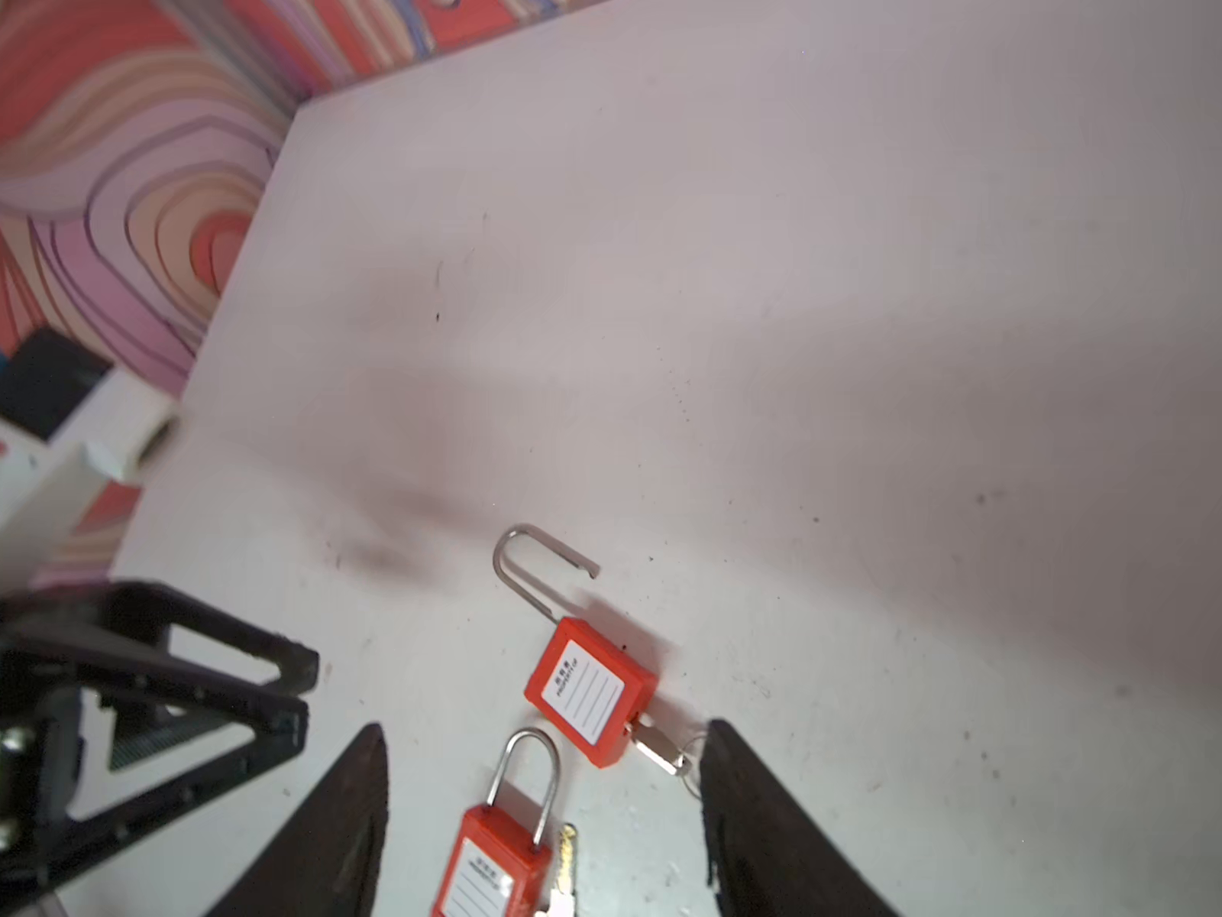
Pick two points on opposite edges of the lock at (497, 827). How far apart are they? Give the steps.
Physical size ~ 3.5 cm
Endpoints: (464, 816), (540, 841)
Size in the image = sqrt((540 - 464)**2 + (841 - 816)**2) = 80 px
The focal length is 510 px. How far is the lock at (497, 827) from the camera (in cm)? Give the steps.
Depth = focal length * physical size / size in the image = 510 * 3.5 / 80 = 22.3 cm
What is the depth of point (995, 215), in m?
0.211
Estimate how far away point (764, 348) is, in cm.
24.3
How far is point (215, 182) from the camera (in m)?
0.576
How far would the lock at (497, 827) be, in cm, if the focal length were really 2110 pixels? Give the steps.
Depth = focal length * physical size / size in the image = 2110 * 3.5 / 80 = 92.3 cm
